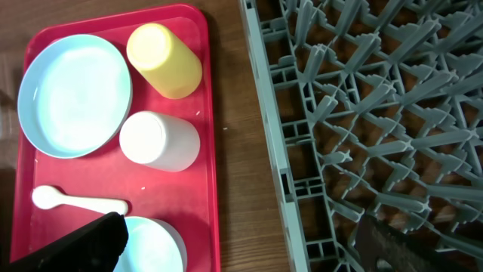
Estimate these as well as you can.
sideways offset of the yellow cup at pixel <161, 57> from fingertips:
left by 8.5 cm
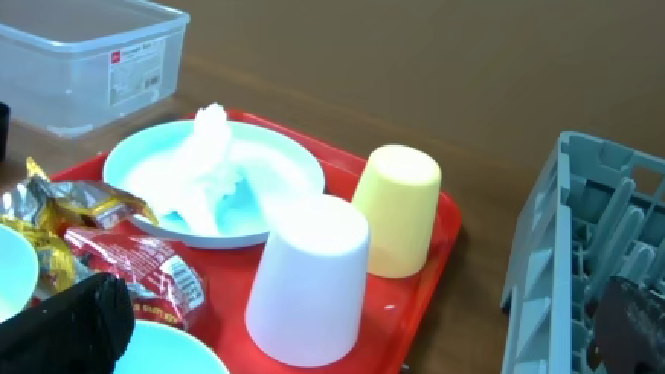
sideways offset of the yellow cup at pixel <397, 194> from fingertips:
right by 2.5 cm
